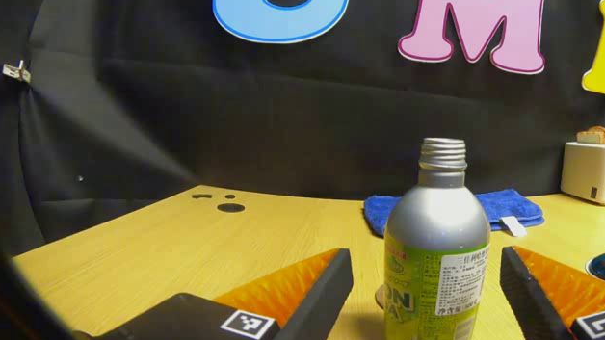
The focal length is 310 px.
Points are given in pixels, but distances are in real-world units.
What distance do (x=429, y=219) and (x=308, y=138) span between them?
0.493 meters

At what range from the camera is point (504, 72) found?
1.754 ft

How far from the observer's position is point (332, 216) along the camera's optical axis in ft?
1.899

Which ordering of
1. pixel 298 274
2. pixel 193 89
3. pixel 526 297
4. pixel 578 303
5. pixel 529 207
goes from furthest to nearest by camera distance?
pixel 193 89
pixel 529 207
pixel 298 274
pixel 526 297
pixel 578 303

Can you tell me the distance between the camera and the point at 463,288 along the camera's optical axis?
146 mm

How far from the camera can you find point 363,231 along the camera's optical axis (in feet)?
1.655

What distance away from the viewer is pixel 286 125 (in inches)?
24.72

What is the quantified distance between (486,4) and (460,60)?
160mm

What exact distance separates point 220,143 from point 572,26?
0.907 m

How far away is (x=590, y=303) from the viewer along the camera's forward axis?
6.7 centimetres

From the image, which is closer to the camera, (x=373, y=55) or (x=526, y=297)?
(x=526, y=297)

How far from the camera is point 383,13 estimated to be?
519 millimetres

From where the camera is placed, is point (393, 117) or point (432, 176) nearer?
point (432, 176)

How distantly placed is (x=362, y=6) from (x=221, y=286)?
1.886 feet

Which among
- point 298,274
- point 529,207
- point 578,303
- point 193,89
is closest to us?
point 578,303

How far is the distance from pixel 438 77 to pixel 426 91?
0.042m

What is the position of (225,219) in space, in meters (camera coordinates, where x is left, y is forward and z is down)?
(0.141, 0.535, 0.100)

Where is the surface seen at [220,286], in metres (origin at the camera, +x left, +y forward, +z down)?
(0.106, 0.319, 0.147)

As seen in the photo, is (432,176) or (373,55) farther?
(373,55)

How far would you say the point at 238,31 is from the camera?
576mm

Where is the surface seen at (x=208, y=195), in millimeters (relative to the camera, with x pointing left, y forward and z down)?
(212, 664, 68)

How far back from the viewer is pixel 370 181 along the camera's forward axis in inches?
25.48

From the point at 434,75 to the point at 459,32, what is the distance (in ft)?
0.390
